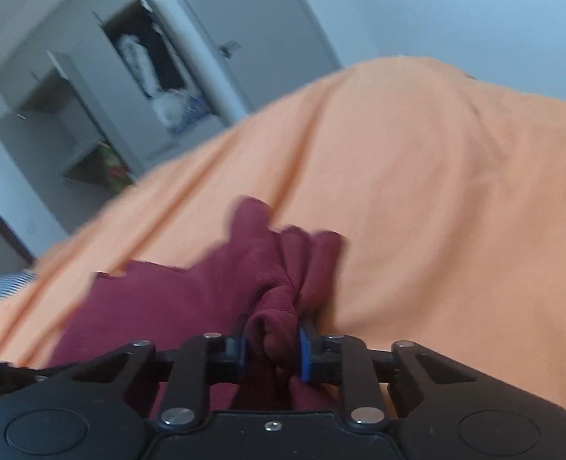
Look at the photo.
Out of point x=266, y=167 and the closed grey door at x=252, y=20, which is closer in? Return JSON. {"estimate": "point x=266, y=167"}
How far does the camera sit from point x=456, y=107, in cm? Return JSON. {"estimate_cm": 28.1}
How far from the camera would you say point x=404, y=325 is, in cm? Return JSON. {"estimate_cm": 15.9}
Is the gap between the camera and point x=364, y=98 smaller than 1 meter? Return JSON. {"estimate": true}
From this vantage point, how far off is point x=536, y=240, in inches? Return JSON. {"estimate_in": 5.6}
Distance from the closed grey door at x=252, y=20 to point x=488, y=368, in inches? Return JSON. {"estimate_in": 110.3}
